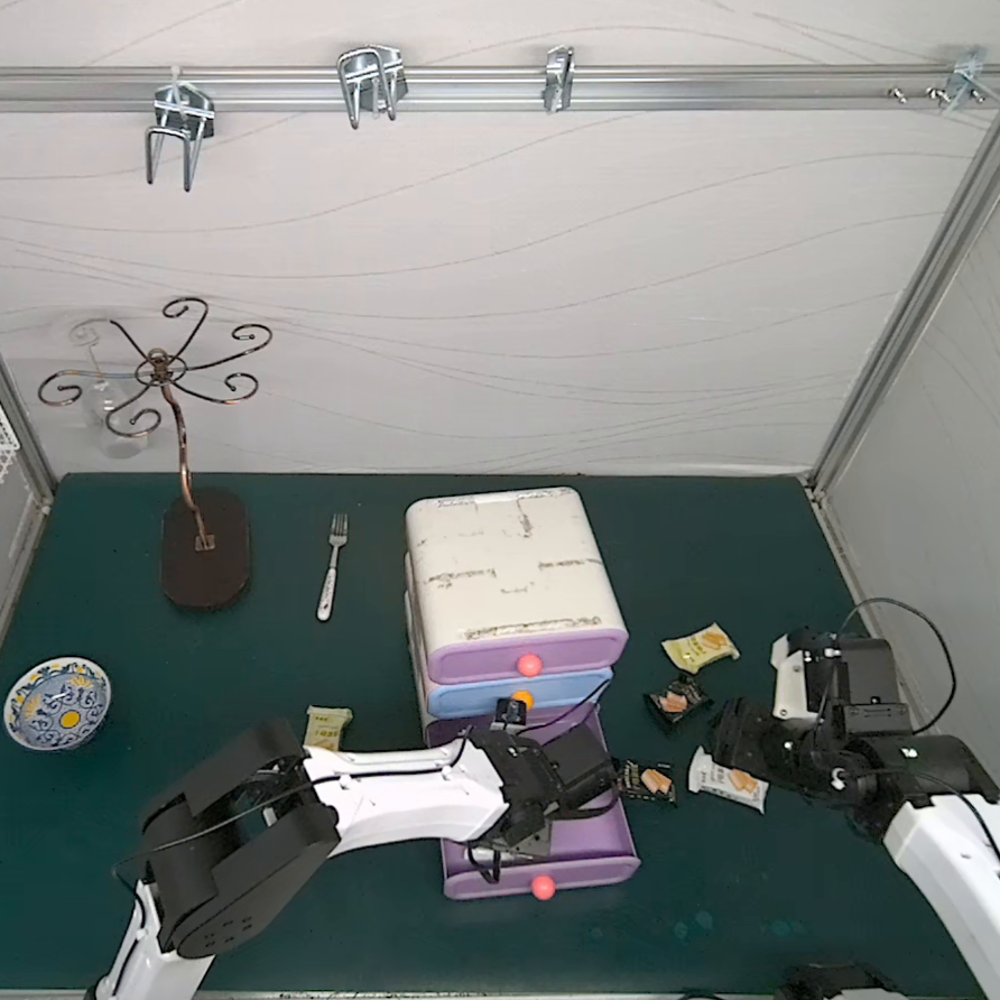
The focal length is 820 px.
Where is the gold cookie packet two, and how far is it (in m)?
(693, 653), 1.029 m
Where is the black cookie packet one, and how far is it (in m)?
(666, 710), 0.980 m
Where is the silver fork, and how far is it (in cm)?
(338, 533), 117.1 cm
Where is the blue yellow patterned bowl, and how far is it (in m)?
(57, 703), 0.976 m
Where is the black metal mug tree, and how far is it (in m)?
(204, 543), 1.132 m
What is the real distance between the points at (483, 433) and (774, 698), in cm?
57.8
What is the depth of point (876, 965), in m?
0.69
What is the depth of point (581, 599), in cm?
83.6
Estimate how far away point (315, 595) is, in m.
1.08
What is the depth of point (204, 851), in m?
0.49
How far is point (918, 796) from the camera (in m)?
0.54
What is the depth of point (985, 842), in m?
0.51
